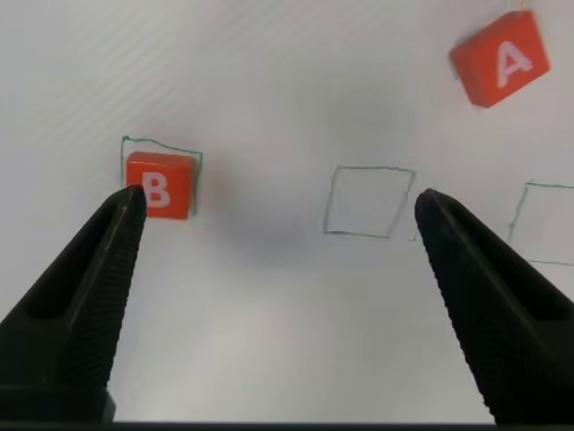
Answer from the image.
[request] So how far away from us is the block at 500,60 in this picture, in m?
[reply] 0.178
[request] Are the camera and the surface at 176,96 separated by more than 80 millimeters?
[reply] yes
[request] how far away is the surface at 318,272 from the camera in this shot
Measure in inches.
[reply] 9.1
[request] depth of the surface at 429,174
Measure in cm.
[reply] 21.4
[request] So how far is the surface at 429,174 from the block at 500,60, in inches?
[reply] 2.4
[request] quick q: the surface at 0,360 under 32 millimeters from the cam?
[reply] no
